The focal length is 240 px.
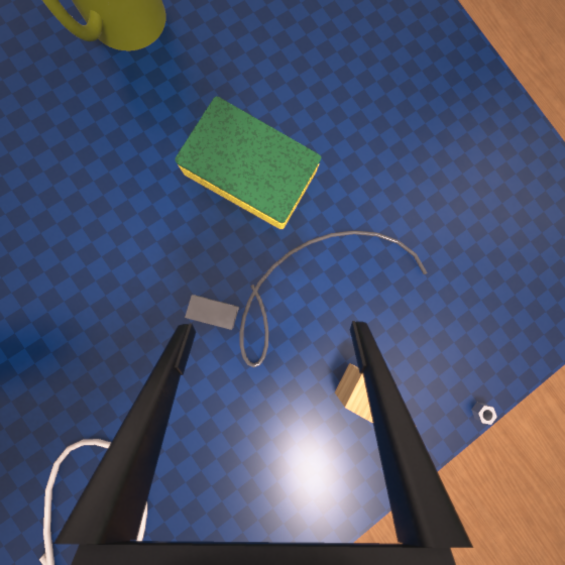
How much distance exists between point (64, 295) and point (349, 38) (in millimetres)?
391

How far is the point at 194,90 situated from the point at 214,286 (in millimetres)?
202

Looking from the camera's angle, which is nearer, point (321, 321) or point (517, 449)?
point (321, 321)

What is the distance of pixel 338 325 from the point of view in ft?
0.773

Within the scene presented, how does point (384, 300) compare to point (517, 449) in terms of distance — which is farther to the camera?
point (517, 449)

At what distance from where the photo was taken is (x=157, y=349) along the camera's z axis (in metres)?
0.224

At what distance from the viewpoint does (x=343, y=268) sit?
240mm

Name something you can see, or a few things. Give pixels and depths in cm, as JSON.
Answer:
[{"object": "cube", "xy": [354, 392], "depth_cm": 20.0}, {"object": "block", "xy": [212, 312], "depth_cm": 21.8}, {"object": "nut", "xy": [487, 415], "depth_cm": 23.4}, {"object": "sponge", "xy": [247, 162], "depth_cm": 21.6}]

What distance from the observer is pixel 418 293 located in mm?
242

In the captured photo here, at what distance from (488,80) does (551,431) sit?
167.0cm

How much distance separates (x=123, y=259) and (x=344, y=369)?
0.779 ft

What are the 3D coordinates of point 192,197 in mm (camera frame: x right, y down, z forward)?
(-89, -84, 236)

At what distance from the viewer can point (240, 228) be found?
0.777 ft

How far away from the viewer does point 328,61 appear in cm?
25.5

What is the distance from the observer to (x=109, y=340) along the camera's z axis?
0.223 meters

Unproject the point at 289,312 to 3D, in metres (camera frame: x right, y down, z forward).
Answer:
(0.006, 0.029, 0.234)

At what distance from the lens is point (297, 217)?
0.241 meters
